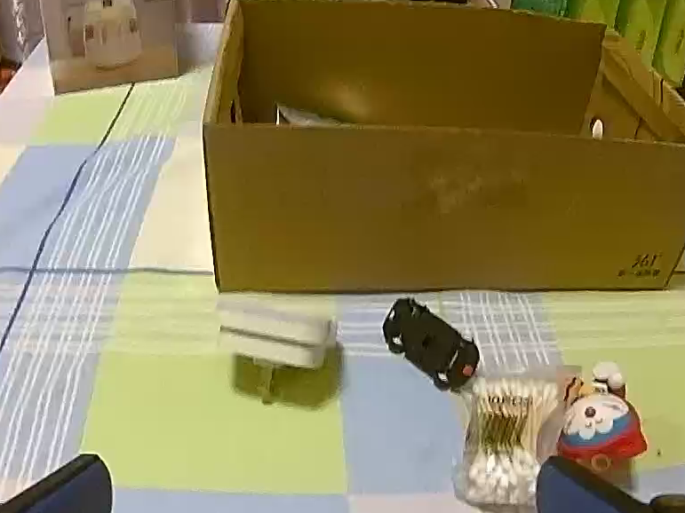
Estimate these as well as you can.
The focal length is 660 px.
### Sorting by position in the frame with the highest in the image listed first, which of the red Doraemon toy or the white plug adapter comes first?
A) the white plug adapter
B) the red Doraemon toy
A

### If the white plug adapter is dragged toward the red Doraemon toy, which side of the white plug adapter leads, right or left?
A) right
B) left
A

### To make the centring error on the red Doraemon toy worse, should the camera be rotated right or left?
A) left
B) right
A

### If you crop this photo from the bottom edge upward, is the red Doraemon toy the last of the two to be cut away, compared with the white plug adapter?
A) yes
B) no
B

